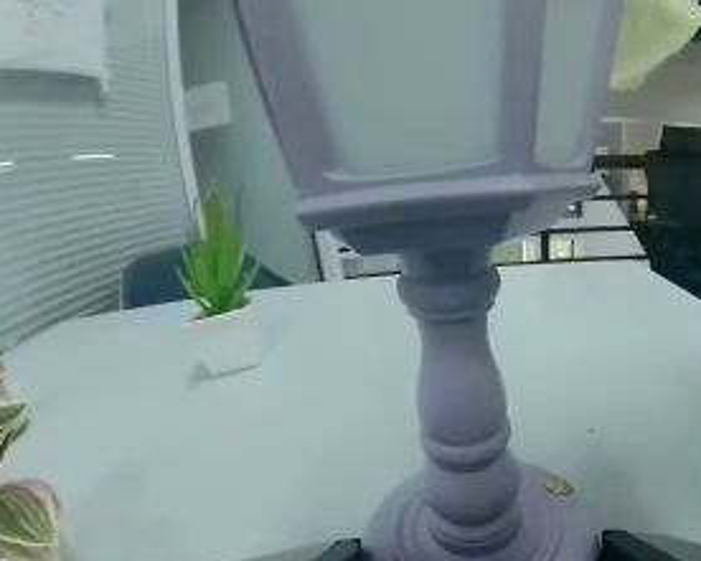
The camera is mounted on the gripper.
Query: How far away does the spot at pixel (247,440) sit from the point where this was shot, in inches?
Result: Roughly 8 in
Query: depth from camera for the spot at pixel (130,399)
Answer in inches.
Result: Roughly 12 in
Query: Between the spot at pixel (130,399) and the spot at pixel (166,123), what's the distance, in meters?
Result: Roughly 1.07 m
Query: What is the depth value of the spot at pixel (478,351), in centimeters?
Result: Roughly 7 cm
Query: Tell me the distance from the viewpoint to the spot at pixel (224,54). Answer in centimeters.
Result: Roughly 196 cm
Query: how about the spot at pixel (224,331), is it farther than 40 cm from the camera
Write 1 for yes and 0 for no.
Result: 0
